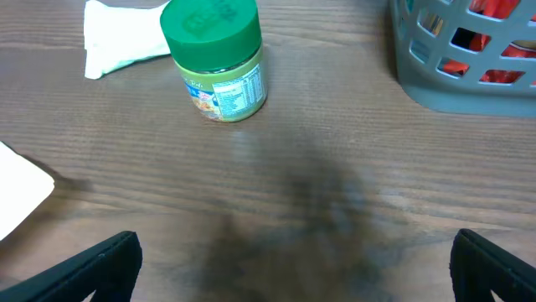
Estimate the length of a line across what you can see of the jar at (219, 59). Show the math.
Actual span ≈ 6.1 cm
Opposite edges: (175, 63), (261, 56)
Span in pixels = sqrt((261 - 175)^2 + (63 - 56)^2) = 86 px
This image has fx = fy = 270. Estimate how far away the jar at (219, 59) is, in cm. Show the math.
Distance from the camera = focal length * actual span / span in pixels = 270 * 6.1 / 86 = 19.2 cm
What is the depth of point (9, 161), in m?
0.224
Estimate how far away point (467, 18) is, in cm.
15.2
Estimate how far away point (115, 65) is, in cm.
27.4
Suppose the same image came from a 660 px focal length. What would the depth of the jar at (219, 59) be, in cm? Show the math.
Distance from the camera = focal length * actual span / span in pixels = 660 * 6.1 / 86 = 46.8 cm
